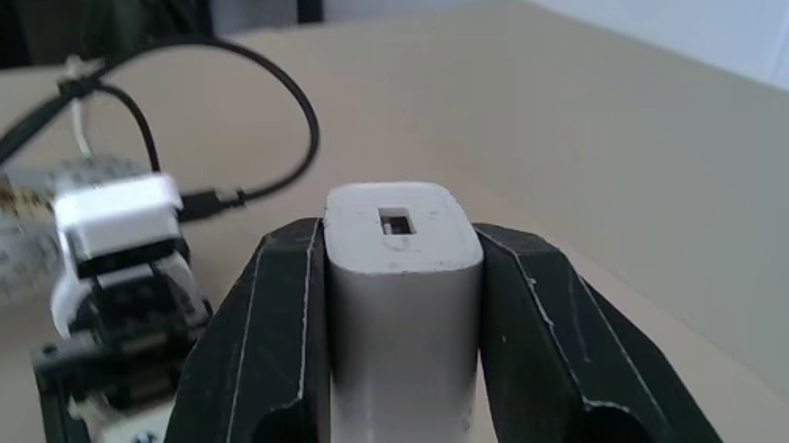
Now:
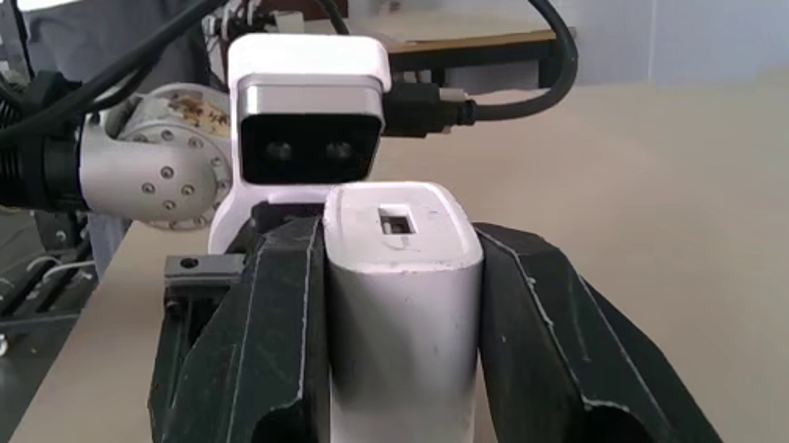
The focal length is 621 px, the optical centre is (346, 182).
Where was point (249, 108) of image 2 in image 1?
[77, 240]
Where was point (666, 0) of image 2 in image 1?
out of view
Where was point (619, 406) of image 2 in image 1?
on the gripper
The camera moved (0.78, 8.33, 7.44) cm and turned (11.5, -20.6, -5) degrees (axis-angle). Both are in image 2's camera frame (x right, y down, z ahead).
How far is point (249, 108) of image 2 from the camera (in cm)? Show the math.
Same point in image 1: (77, 240)
Lens distortion: small
Without the rotation = (77, 240) rotated by (-11.5, 20.6, 5) degrees = (302, 347)
Parallax in y = 347 - 108 = 239 px
Pixels from centre = 347 - 182 = 165 px
Depth = (focal length × move down - pixels from centre × move ahead) / parallax = (621 × 8.33 - 165 × 7.44) / 239 = (5172.93 - 1227.6) / 239 = 3945.33 / 239 = 16.5 cm
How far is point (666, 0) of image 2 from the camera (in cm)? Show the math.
Same point in image 1: out of view, so can't triangulate
Depth ≈ 99.3 cm
